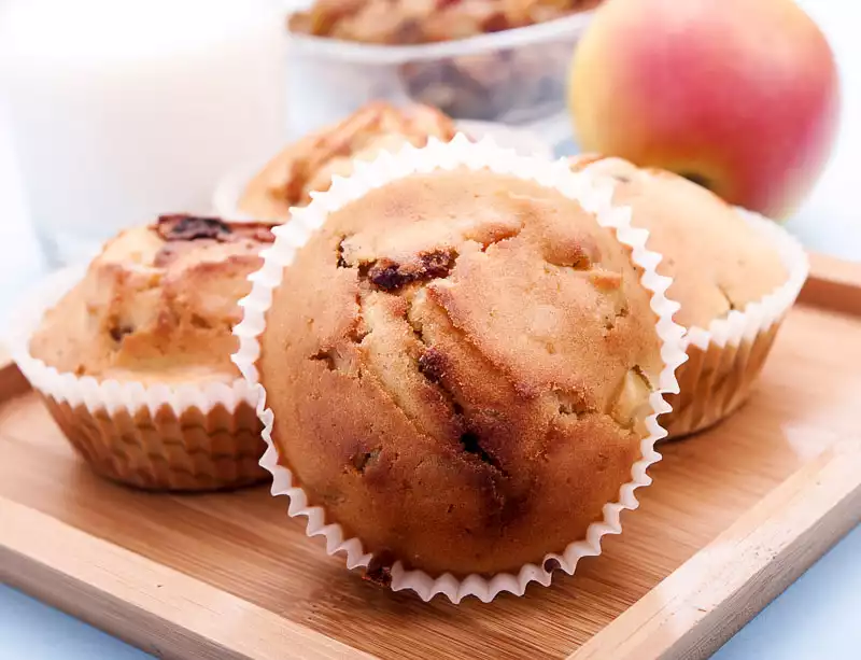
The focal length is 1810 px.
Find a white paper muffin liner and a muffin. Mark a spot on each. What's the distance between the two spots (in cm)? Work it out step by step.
White paper muffin liner: pixel (502, 167), depth: about 28.9 cm
Muffin: pixel (456, 370), depth: about 25.9 cm
Gap in the image plane: about 3.3 cm
Depth gap = 28.9 - 25.9 = 3.0 cm
Total distance = sqrt(gap in the image plane^2 + depth gap^2) = sqrt(3.3^2 + 3.0^2) = 4.5 cm
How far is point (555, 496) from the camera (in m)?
0.263
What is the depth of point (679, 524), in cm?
29.1
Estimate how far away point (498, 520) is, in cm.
26.2
